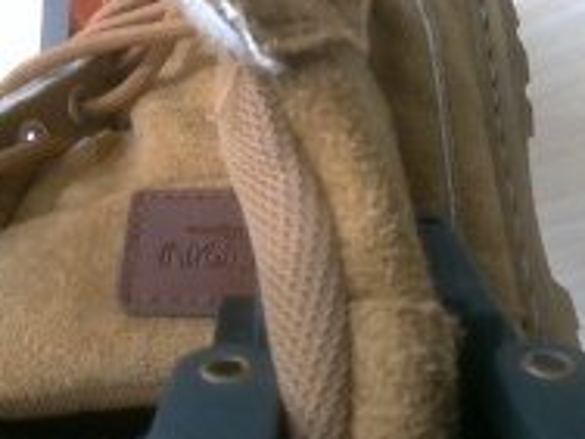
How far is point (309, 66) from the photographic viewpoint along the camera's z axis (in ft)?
0.265

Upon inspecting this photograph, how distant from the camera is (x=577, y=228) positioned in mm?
286

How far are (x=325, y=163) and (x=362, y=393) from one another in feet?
0.086

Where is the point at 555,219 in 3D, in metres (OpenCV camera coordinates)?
(0.114, 0.000, 0.293)

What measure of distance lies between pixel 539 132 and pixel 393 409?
263 mm

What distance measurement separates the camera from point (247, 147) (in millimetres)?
82

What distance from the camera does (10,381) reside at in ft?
0.318

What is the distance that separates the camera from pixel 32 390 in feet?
0.318

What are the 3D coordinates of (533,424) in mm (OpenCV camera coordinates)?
(22, 19, 63)

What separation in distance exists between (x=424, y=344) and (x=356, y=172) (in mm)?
21

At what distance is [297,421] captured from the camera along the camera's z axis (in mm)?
70

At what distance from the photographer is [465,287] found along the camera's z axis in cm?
8.5

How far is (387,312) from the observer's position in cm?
7.3

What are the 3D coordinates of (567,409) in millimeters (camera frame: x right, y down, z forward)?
(26, 18, 65)

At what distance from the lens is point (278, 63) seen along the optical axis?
8.0 centimetres
